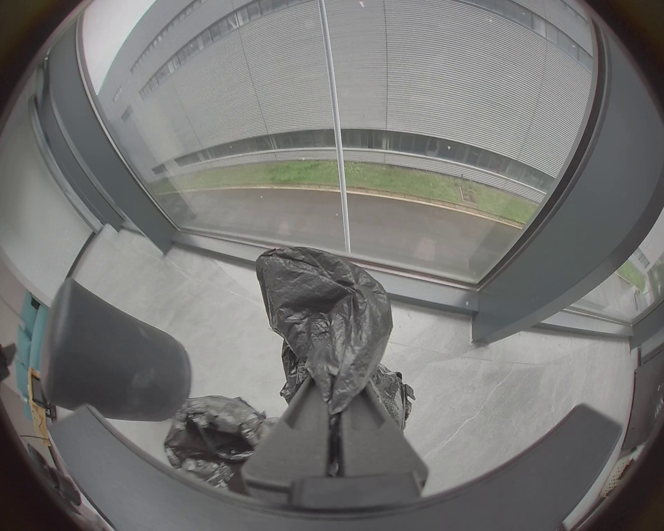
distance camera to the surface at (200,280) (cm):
66.7
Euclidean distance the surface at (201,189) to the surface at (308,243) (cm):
42.5
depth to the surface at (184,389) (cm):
39.8
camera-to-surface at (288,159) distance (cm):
34.8
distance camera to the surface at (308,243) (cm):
57.5
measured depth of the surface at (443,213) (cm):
33.4
